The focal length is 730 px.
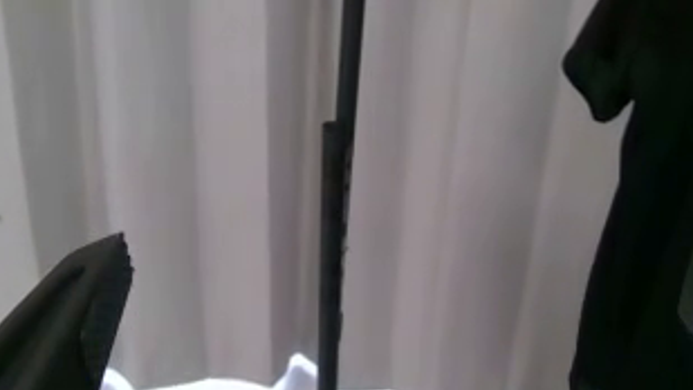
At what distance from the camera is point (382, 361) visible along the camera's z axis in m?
1.387

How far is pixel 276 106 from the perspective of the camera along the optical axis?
3.909ft

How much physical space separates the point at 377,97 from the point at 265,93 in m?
0.178

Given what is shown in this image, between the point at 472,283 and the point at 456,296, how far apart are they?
38 millimetres

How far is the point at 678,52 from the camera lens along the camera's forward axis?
749 millimetres

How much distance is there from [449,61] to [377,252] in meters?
0.358

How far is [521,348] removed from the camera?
129.6 centimetres

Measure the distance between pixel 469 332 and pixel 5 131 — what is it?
2.885ft

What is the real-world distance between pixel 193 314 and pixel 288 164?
0.362 metres

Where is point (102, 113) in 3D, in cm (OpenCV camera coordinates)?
(-40.5, -13.2, 122.8)

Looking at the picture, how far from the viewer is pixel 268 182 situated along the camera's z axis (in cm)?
124.4

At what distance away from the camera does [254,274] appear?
1.319 m

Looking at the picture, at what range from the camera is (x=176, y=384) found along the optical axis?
4.648 feet

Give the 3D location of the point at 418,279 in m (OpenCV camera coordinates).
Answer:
(0.130, 0.155, 1.300)

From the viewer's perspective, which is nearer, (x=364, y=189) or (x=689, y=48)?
(x=689, y=48)

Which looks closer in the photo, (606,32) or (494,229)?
(606,32)

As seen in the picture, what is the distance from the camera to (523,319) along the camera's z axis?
50.24 inches

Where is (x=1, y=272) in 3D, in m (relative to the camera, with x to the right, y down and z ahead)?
(-0.656, 0.149, 1.371)

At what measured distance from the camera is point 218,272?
1327 millimetres

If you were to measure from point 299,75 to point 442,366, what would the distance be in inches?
23.05

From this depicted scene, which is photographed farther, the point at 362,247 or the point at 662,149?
the point at 362,247
